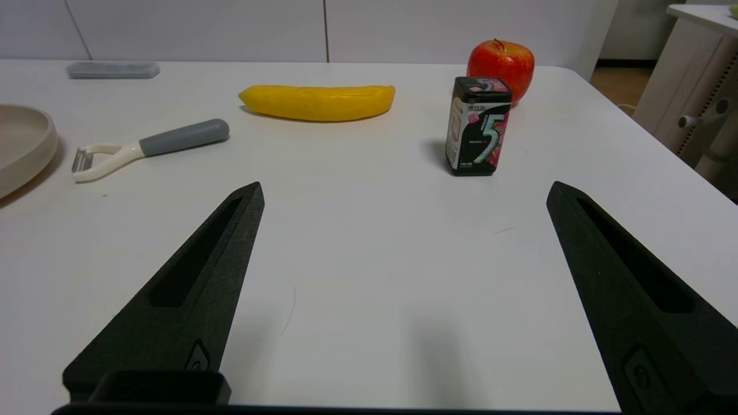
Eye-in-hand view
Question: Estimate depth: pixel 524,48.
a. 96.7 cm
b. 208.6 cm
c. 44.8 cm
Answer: c. 44.8 cm

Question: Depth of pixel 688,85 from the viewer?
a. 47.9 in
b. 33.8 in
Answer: a. 47.9 in

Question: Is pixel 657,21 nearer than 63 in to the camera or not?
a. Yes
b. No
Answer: b. No

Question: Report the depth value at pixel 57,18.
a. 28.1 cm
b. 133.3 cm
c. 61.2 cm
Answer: c. 61.2 cm

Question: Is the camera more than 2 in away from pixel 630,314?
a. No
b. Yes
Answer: b. Yes

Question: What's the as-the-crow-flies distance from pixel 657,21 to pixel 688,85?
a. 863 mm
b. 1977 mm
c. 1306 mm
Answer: b. 1977 mm

